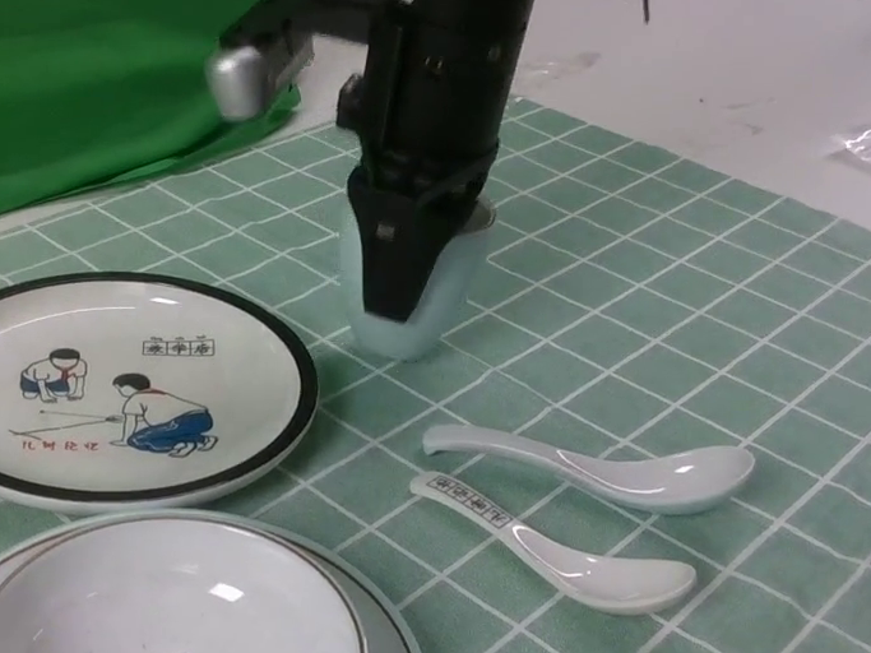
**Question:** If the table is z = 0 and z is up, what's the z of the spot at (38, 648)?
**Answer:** 1.2 inches.

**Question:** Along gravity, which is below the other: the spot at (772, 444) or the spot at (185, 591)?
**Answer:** The spot at (772, 444).

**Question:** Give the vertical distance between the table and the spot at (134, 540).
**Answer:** 1.8 inches.

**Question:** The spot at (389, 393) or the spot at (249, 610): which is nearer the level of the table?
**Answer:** The spot at (389, 393).

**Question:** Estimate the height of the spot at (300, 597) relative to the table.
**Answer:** 1.7 inches.

